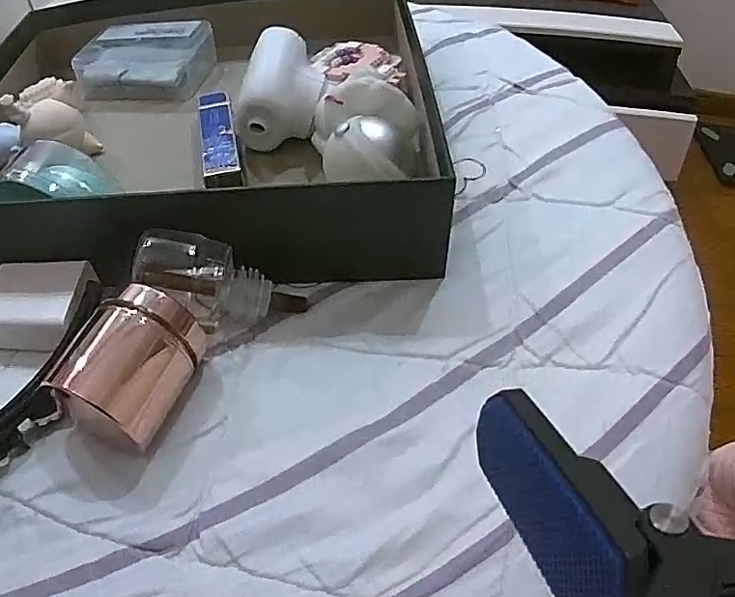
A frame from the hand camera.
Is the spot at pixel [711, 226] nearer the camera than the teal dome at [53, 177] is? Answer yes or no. no
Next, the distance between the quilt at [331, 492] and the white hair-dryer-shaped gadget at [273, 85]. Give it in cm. 19.8
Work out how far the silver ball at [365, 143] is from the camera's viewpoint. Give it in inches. 10.0
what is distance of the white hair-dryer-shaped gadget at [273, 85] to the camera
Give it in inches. 11.3
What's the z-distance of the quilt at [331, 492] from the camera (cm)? 20.1
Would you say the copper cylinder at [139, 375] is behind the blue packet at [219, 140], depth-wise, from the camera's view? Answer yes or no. no
